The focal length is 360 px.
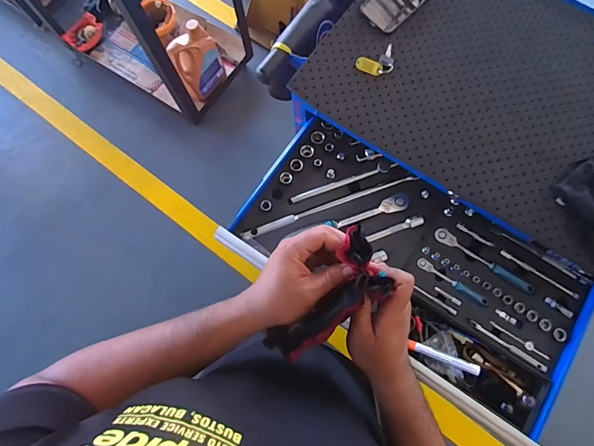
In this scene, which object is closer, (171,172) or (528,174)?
(528,174)

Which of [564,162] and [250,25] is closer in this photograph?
[564,162]

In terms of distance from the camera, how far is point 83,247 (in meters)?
1.698

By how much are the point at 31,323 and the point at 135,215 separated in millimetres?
638

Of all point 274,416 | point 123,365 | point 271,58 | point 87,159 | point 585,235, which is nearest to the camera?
point 274,416

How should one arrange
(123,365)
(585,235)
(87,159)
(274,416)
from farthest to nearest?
(87,159) → (585,235) → (123,365) → (274,416)

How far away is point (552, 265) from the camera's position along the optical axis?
0.609 m

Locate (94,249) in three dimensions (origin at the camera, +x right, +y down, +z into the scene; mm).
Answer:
(-936, 123, 1700)

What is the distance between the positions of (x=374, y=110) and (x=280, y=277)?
38.0 cm

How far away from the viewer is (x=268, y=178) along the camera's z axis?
65.8 cm

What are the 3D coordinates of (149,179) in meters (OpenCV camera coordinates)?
(-0.704, -0.210, 1.740)

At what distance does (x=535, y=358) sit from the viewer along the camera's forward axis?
0.575 meters

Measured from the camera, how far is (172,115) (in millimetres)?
1761

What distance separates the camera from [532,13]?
2.163 feet

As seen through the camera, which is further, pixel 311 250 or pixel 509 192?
pixel 509 192

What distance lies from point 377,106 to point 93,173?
1.567 m

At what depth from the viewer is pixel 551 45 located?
633mm

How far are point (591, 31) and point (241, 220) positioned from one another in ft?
2.448

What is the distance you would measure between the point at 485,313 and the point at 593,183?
0.881 ft

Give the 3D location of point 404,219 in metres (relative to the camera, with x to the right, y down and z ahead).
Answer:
(0.196, -0.006, 0.639)

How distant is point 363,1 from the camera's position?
65.8 cm

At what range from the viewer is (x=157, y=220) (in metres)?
1.734

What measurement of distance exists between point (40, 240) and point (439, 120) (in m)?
1.780
